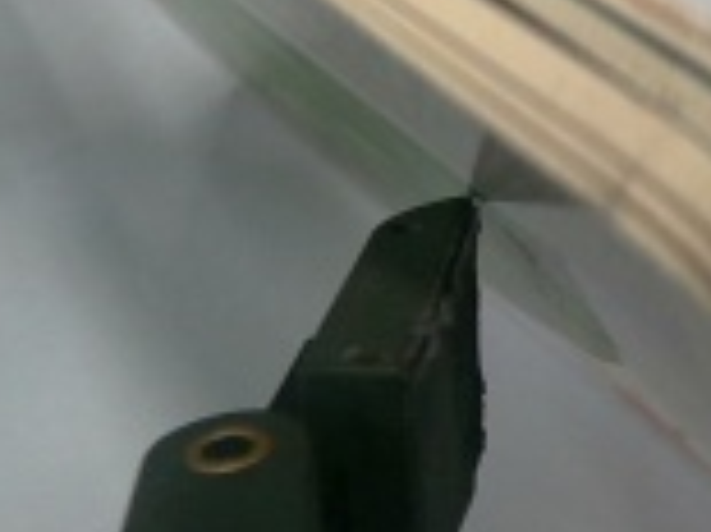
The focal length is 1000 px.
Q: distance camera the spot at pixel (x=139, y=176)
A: Approximately 24.9 centimetres.
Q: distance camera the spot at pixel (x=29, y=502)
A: Approximately 20.7 centimetres.
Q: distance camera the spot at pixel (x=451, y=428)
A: Approximately 8.2 centimetres.
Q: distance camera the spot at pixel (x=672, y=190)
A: Approximately 7.2 centimetres.
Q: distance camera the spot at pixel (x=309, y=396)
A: Approximately 7.7 centimetres.
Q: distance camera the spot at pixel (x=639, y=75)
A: Approximately 7.4 centimetres.
